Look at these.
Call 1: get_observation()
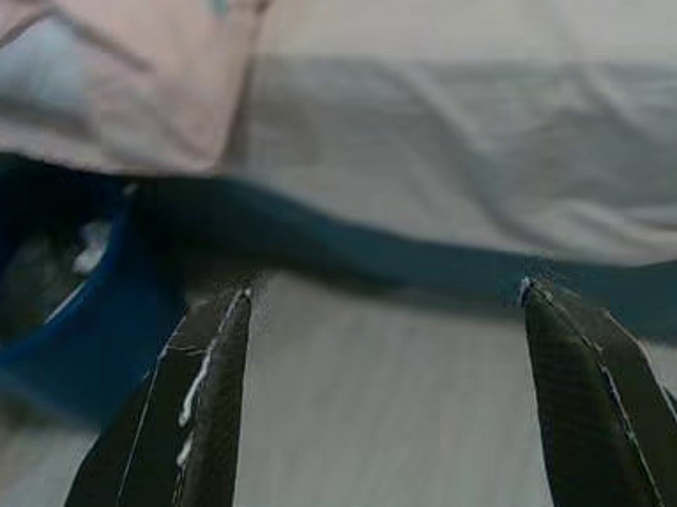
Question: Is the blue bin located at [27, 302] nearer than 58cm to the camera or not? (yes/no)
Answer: No.

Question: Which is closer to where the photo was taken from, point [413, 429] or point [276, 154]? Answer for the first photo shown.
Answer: Point [276, 154] is in front.

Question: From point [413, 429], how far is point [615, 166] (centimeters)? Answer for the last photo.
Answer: approx 44.0cm

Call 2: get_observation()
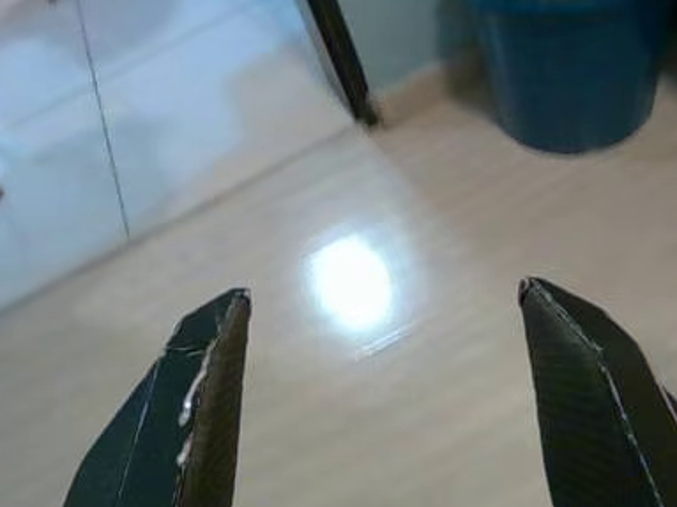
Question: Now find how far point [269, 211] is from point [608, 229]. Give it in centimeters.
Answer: approx 49.6cm

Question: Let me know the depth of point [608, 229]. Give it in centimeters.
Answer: Point [608, 229] sits about 93.7cm away.

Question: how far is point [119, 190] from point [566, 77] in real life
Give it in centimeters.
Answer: Just about 78.6cm.

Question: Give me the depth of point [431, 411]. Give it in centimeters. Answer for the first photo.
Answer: Looks like 86.4cm.

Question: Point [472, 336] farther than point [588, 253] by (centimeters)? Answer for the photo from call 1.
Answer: Just about 28.5cm.

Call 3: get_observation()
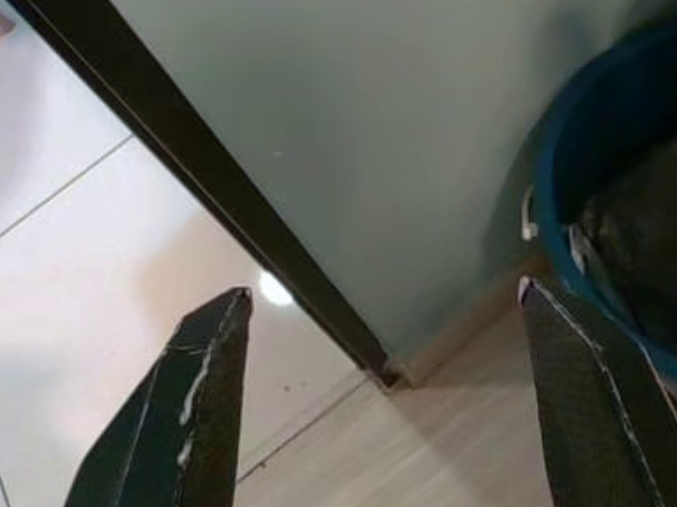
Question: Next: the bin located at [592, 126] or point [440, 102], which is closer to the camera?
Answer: Point [440, 102].

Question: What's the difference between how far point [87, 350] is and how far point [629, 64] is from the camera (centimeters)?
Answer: About 37.0cm further away.

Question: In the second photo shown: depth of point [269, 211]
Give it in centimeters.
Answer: 113.0cm or so.

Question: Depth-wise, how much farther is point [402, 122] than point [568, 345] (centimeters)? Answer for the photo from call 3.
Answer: Estimated 37.6cm.

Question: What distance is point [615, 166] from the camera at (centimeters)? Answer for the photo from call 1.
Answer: Around 53.3cm.

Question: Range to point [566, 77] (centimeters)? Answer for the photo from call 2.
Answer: The depth is 87.6cm.

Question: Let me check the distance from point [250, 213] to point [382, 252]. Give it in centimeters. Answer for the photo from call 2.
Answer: Around 24.3cm.

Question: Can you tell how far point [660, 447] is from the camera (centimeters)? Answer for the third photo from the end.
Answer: The camera is 7.7cm from point [660, 447].

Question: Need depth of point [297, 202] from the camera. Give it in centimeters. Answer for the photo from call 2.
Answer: Depth: 112.6cm.

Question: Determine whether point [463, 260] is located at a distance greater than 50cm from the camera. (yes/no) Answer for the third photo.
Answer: Yes.

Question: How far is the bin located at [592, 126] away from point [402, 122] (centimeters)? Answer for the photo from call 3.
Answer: I'd say 19.9cm.

